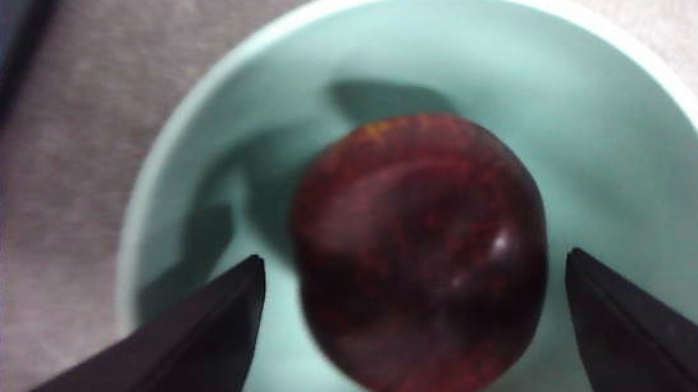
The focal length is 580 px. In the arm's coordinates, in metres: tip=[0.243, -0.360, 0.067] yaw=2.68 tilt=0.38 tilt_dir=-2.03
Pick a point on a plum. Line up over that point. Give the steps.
Plum: at (420, 258)
Spot straight below the gripper: (422, 268)
Error right in the image ≈ 0.000 m
Error up in the image ≈ 0.005 m
Image right, in the arm's axes = (cos(yaw), sin(yaw)) = (cos(2.68), sin(2.68)) = (-0.895, 0.445)
Image up, in the arm's axes = (-sin(yaw), cos(yaw)) = (-0.445, -0.895)
Move = error right * image right + error up * image up = 0.000 * (-0.895, 0.445) + 0.005 * (-0.445, -0.895) = (-0.002, -0.004) m
Goal = tip + move = (0.243, -0.360) + (-0.002, -0.004) = (0.241, -0.364) m
Distance to move = sqrt((-0.002)^2 + (-0.004)^2) = 0.004 m
Lined up already (within 0.02 m)? 0.004 < 0.02, so yes
